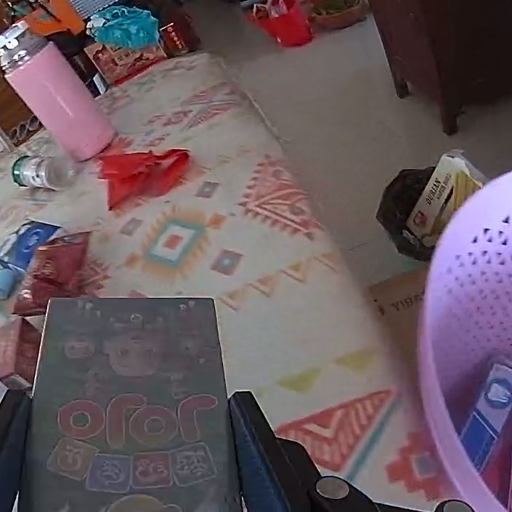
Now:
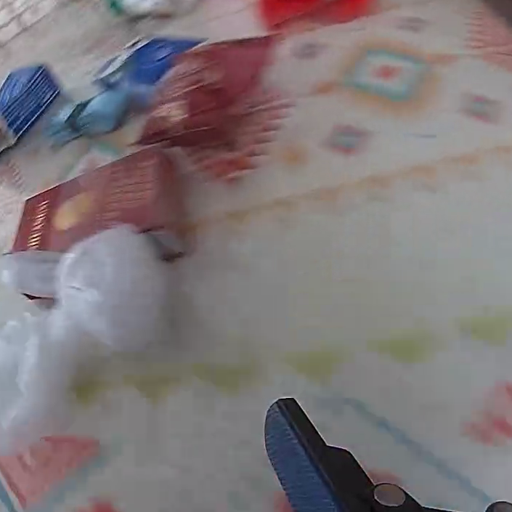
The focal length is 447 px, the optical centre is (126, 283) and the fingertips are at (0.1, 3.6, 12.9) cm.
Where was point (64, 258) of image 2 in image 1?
out of view
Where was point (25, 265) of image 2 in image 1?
out of view
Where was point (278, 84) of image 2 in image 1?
[104, 260]
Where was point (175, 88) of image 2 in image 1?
[28, 279]
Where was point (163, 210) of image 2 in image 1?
[14, 364]
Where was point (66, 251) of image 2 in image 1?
out of view
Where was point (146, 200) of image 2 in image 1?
[7, 358]
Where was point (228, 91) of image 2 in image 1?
[59, 278]
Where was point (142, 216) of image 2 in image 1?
[4, 368]
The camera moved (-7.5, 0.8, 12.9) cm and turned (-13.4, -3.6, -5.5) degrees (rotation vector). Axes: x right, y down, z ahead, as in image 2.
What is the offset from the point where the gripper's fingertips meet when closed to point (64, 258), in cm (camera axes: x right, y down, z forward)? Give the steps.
Same point in image 1: out of view, so can't triangulate
Depth ≈ 18.1 cm
Right of the camera = (x - centre x) × depth / focal length = (64 - 126) × 18.1 / 447 = -2.5 cm
Down from the camera = (y - centre y) × depth / focal length = (258 - 283) × 18.1 / 447 = -1.0 cm
Offset = (right, down, depth) - fingertips = (-2.5, -1.0, 18.1) - (0.1, 3.6, 12.9) = (-2.6, -4.6, 5.2) cm
Between the fingers? no
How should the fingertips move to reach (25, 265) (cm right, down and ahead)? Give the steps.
Same point in image 1: out of view, so can't triangulate
Depth ≈ 20.1 cm
Right of the camera ≈ -4.7 cm
Down from the camera ≈ -0.8 cm
Offset = (right, down, depth) - fingertips = (-4.7, -0.8, 20.1) - (0.1, 3.6, 12.9) = (-4.8, -4.4, 7.2) cm
Between the fingers? no
